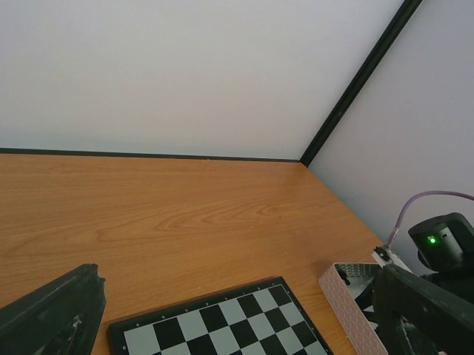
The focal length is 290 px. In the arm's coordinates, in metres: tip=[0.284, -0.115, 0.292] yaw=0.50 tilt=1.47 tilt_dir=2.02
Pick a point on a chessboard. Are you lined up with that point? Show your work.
Chessboard: pixel (259, 318)
Spot straight below the gripper: below the image
Offset right in the image ≈ 0.148 m
Offset up in the image ≈ 0.182 m
Image right, in the arm's axes = (cos(yaw), sin(yaw)) = (cos(0.50), sin(0.50)) = (0.878, 0.479)
Image up, in the arm's axes = (-sin(yaw), cos(yaw)) = (-0.479, 0.878)
Move = offset right * image right + offset up * image up = 0.148 * (0.878, 0.479) + 0.182 * (-0.479, 0.878) = (0.043, 0.231) m
Target = tip + move = (0.284, -0.115) + (0.043, 0.231) = (0.327, 0.116) m
Distance to move = sqrt(0.043^2 + 0.231^2) = 0.235 m
Lined up (within 0.02 m)? 0.235 >= 0.02, so no
